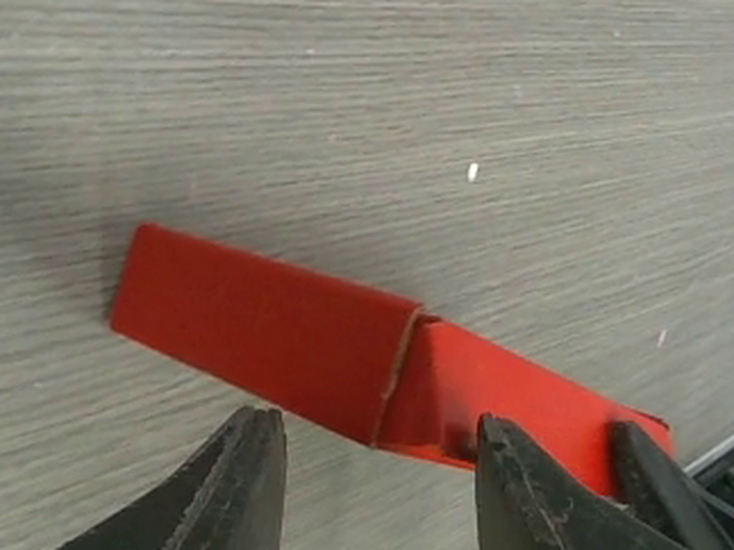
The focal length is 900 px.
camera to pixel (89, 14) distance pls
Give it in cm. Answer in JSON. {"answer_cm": 18}
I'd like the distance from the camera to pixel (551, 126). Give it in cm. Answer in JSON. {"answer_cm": 30}
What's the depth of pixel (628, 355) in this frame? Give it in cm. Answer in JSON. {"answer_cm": 40}
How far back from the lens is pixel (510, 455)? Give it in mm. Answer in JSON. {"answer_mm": 116}
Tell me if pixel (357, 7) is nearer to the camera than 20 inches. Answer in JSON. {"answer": true}
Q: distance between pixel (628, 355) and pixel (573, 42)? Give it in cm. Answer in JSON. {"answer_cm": 16}
